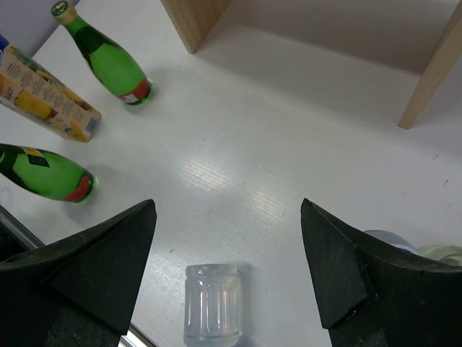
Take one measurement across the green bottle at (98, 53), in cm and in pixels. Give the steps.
True span: about 5.3 cm
Edges: (88, 65), (112, 40)
Apparent span = sqrt((112 - 88)^2 + (65 - 40)^2) = 35 px
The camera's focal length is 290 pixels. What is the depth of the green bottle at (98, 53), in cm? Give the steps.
Distance from the camera = focal length * true span / apparent span = 290 * 5.3 / 35 = 43.9 cm
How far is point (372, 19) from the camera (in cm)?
46.9
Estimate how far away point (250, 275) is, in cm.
37.7
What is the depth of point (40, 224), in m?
0.48
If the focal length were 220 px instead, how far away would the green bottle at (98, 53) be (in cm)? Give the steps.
Distance from the camera = focal length * true span / apparent span = 220 * 5.3 / 35 = 33.3 cm
